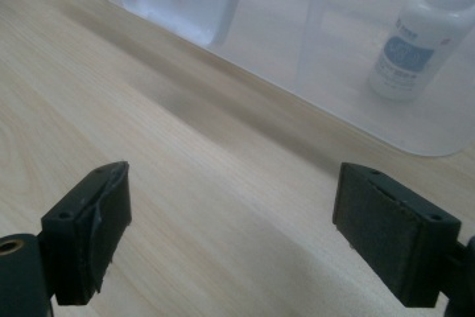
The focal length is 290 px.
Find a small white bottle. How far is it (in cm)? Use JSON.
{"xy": [436, 23], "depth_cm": 12.4}
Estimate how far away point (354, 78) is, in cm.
18.0
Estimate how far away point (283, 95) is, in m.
0.181
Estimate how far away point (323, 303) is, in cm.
12.6
